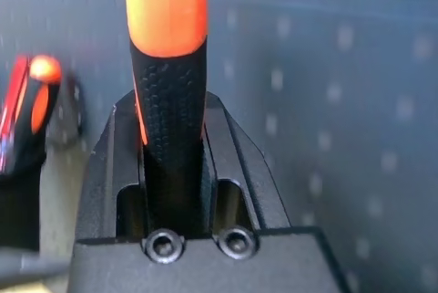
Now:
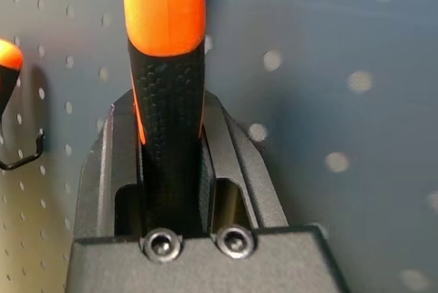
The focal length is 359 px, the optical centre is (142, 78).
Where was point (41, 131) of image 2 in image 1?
[79, 123]
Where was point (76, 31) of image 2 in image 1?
[99, 47]
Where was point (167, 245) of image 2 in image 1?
on the gripper
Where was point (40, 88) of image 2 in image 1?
[76, 88]
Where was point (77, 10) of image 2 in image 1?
[98, 33]
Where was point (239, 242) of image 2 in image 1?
on the gripper
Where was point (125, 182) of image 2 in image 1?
on the gripper
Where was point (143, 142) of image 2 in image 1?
on the gripper
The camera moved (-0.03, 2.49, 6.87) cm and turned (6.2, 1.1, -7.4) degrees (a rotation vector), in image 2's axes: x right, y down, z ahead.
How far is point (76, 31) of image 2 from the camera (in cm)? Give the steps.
In image 1: (99, 47)
Lens distortion: small
With the camera's turn undone = (99, 47) rotated by (-6.2, -1.1, 7.4) degrees = (94, 80)
Parallax in y = 80 - 31 = 49 px
Pixels from centre = 80 - 78 = 2 px
Depth = (focal length * move down - pixels from centre * move ahead) / parallax = (359 * 2.49 - 2 * 6.87) / 49 = (893.91 - 13.74) / 49 = 880.17 / 49 = 18.0 cm
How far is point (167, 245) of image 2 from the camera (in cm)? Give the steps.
In image 1: it moves with the camera, so can't triangulate
Estimated depth ~ 6.5 cm
